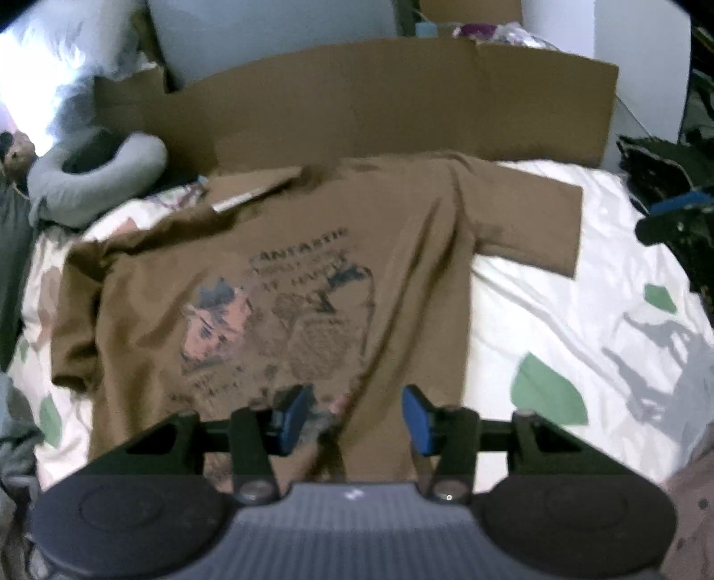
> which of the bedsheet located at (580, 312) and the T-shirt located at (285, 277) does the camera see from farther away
the T-shirt
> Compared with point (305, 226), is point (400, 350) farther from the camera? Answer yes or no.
no
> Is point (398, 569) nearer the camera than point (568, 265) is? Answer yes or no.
yes
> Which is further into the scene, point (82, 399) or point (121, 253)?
I'd go with point (121, 253).
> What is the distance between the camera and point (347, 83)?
Approximately 43.9 centimetres.
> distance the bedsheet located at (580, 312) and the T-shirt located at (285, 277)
About 30.6 centimetres.
